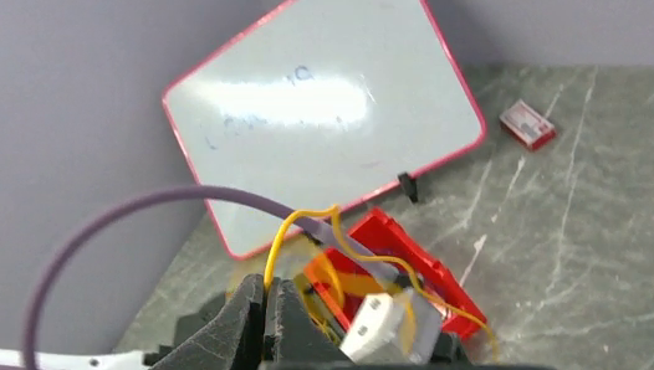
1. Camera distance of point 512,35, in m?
around 0.765 m
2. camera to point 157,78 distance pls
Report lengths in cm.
around 88.5 cm
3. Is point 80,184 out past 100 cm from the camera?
nope
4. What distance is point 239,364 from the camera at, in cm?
around 8.2 cm
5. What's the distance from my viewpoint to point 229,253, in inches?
around 32.5 in
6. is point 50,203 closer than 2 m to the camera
yep
